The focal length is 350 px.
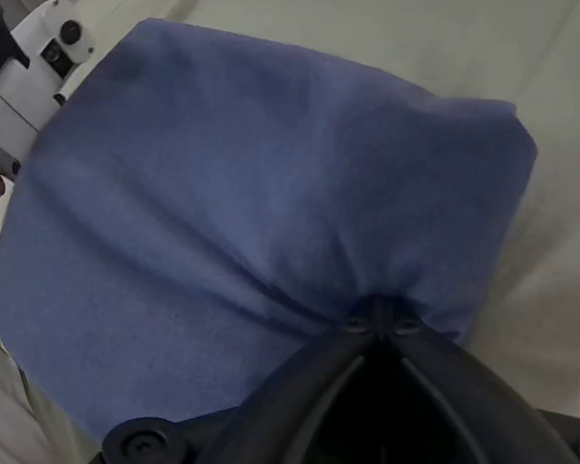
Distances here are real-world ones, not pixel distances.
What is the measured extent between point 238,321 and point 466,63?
145mm

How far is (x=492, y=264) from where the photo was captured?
9.9 cm

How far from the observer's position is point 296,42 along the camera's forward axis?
17.4 cm

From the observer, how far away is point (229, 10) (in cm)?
22.2

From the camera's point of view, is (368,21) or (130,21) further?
(130,21)

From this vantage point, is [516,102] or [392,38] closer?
[516,102]

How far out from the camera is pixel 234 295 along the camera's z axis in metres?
0.14

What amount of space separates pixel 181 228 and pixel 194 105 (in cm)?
6.0

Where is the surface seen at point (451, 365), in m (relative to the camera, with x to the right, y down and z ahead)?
(0.034, 0.032, 0.070)

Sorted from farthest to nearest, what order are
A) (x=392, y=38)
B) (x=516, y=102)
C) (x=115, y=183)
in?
(x=115, y=183)
(x=392, y=38)
(x=516, y=102)

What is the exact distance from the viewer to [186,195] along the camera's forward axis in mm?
153

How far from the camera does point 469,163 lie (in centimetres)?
10.4

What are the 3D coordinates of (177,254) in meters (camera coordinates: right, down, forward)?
(-0.049, 0.011, 0.149)

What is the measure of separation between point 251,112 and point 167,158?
4.9 centimetres

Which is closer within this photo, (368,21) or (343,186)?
(343,186)

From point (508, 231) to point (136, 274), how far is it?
157mm

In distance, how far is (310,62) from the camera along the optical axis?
135 mm

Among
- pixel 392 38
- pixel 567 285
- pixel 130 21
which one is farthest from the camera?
pixel 130 21

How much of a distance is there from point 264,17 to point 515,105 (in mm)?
169

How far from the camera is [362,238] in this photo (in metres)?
0.11

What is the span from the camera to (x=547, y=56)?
0.351 ft

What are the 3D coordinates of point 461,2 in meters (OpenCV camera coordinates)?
(0.086, -0.120, 0.137)

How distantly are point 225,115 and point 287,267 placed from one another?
75 mm
